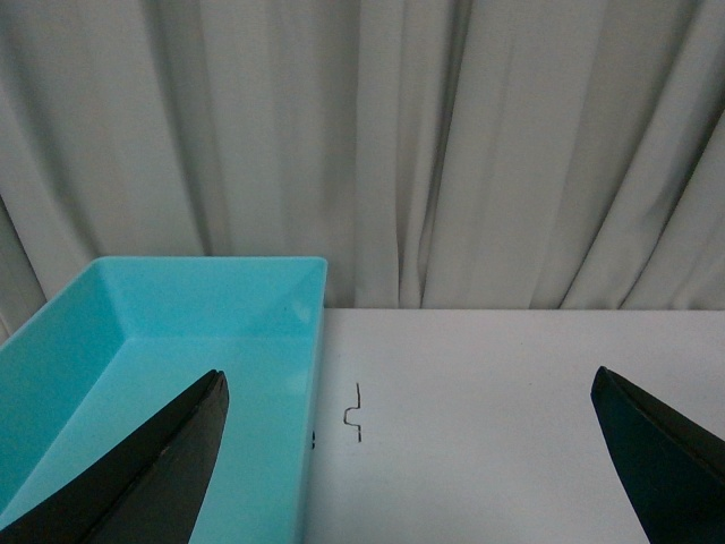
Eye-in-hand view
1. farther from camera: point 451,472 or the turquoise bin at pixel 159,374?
turquoise bin at pixel 159,374
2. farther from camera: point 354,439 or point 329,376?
point 329,376
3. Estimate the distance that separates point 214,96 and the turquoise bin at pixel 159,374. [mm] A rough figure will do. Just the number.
281
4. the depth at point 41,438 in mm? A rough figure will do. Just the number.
377
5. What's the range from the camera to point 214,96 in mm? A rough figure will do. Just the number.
419
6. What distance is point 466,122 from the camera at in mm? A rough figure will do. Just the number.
425
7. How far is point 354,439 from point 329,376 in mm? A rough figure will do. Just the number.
80
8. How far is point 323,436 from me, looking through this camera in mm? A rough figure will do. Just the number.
404
